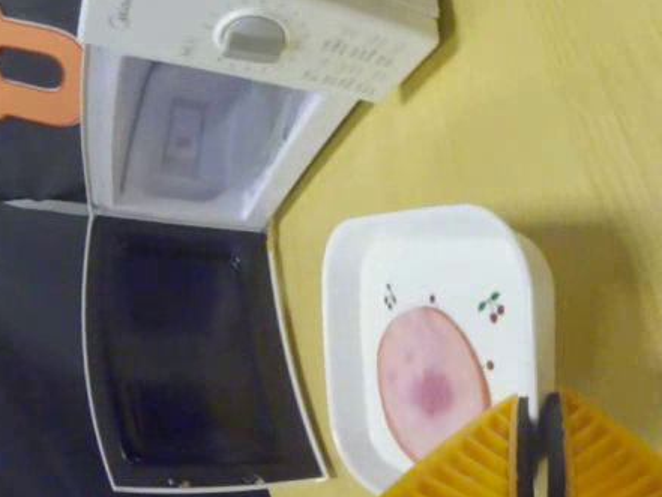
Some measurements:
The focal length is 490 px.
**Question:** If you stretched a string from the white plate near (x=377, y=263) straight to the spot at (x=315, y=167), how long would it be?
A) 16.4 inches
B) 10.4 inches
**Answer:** B) 10.4 inches

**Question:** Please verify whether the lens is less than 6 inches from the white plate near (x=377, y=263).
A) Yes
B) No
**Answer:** B) No

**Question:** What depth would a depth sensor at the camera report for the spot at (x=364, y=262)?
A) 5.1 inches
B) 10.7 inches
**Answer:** B) 10.7 inches

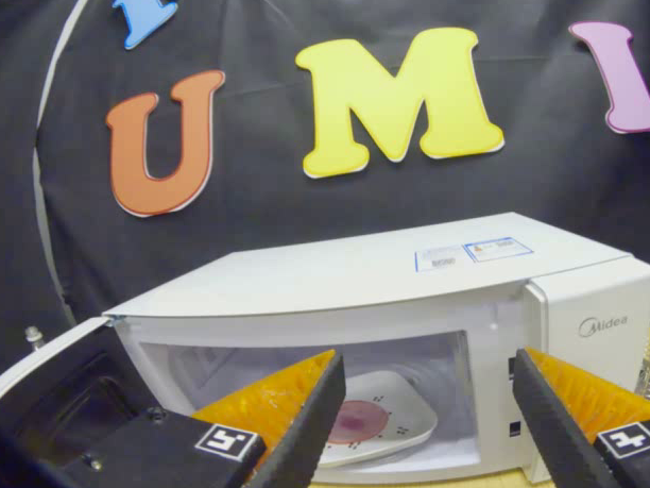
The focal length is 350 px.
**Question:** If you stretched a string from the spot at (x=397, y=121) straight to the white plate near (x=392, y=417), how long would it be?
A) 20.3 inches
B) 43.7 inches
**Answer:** A) 20.3 inches

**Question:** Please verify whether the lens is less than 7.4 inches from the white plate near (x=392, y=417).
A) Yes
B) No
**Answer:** B) No

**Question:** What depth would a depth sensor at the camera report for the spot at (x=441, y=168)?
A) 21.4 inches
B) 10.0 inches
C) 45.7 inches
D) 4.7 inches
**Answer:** A) 21.4 inches

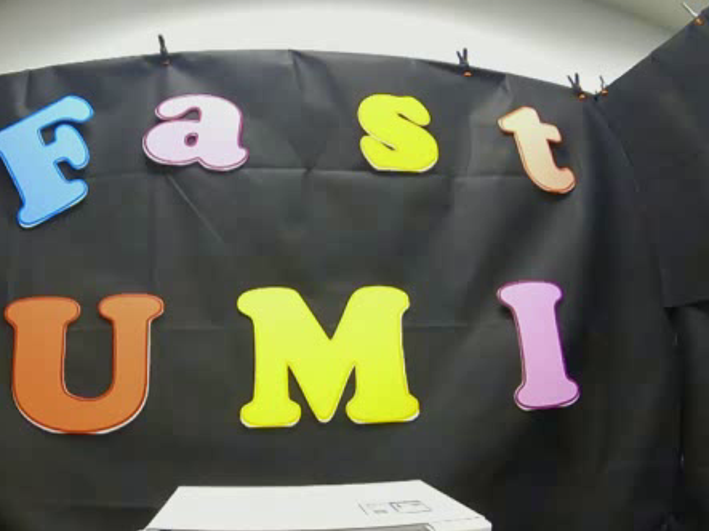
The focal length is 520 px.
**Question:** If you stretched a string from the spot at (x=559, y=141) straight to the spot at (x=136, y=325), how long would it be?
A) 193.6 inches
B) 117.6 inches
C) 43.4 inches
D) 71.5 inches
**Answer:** C) 43.4 inches

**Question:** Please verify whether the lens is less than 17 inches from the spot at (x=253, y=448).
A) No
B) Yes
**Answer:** A) No

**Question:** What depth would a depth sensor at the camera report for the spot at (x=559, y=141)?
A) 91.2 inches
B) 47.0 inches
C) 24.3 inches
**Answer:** B) 47.0 inches

